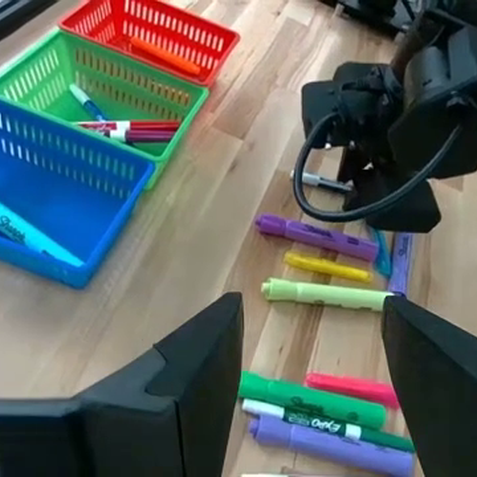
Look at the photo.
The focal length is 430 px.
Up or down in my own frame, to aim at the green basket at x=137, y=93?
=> up
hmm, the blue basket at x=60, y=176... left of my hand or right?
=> left
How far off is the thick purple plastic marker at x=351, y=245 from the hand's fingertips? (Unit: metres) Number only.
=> 0.308
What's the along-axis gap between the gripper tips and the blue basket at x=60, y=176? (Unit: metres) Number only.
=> 0.271
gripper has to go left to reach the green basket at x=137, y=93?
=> yes
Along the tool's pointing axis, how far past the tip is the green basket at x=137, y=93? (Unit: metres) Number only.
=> 0.355
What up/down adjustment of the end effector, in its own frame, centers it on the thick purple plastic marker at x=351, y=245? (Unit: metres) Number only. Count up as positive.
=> -0.088
